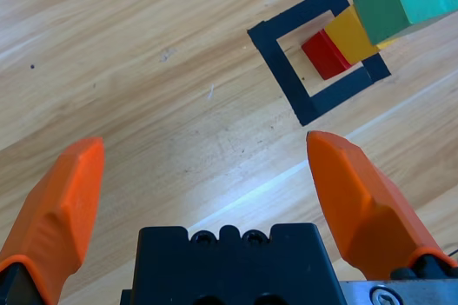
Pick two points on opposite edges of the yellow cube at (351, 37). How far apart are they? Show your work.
Real size ≈ 3.9 cm
Opposite edges: (338, 16), (364, 58)
Size in the image = sqrt((364 - 338)^2 + (58 - 16)^2) = 49 px
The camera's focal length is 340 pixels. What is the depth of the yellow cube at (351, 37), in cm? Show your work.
Distance = focal length * real size / size in the image = 340 * 3.9 / 49 = 27.1 cm
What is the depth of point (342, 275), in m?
0.301
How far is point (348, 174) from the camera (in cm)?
10.6
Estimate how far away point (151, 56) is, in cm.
31.5
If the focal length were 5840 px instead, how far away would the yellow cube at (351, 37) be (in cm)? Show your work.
Distance = focal length * real size / size in the image = 5840 * 3.9 / 49 = 464.8 cm
